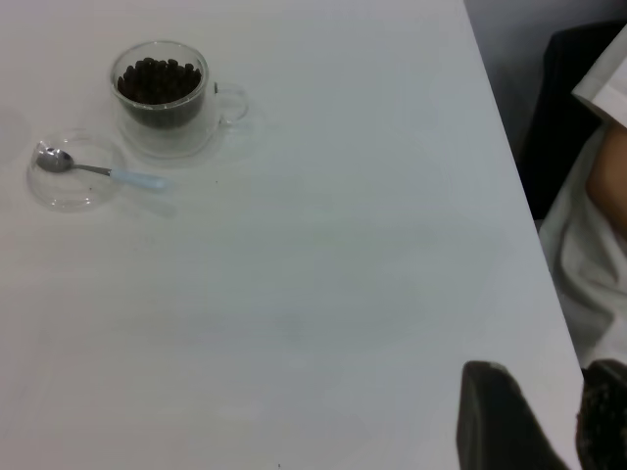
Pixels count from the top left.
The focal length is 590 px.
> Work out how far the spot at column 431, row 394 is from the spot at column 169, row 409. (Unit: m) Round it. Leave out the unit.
0.20
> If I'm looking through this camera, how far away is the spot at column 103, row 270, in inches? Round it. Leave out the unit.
20
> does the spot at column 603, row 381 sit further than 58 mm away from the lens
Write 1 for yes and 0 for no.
1
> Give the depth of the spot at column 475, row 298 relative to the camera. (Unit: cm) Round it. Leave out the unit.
52
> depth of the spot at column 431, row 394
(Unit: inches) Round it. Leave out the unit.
19
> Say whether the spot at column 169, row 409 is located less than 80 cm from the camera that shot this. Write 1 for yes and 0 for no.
1
